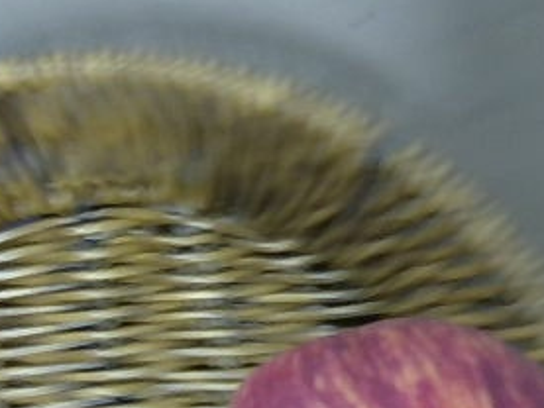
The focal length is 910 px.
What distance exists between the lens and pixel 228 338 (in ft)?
0.831

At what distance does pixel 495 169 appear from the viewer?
25.8cm

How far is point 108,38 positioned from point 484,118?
110mm

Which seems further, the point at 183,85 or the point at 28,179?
the point at 28,179

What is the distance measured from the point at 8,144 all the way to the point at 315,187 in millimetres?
81

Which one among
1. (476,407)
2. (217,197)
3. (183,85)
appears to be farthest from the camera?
(217,197)

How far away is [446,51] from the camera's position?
25.6 cm

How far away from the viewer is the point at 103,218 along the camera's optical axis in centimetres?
25.6

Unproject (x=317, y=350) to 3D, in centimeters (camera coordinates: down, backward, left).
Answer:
(2.1, -13.2, -0.7)

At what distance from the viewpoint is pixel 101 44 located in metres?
0.266

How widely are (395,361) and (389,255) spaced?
118mm

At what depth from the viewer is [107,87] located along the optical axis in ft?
0.758

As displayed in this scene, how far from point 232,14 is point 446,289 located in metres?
0.099

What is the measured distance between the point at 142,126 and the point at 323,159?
0.048 metres

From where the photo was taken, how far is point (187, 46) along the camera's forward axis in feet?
0.864

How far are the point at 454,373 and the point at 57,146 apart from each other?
15.3cm

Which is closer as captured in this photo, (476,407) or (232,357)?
(476,407)

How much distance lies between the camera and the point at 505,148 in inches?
10.11

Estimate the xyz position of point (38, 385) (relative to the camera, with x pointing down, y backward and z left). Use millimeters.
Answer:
(52, -263, 66)

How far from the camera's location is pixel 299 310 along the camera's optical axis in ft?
0.815

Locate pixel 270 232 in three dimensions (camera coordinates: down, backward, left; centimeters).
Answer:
(0.8, -25.0, 0.0)

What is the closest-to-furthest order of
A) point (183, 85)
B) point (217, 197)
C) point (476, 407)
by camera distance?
point (476, 407)
point (183, 85)
point (217, 197)

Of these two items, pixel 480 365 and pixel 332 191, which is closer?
pixel 480 365
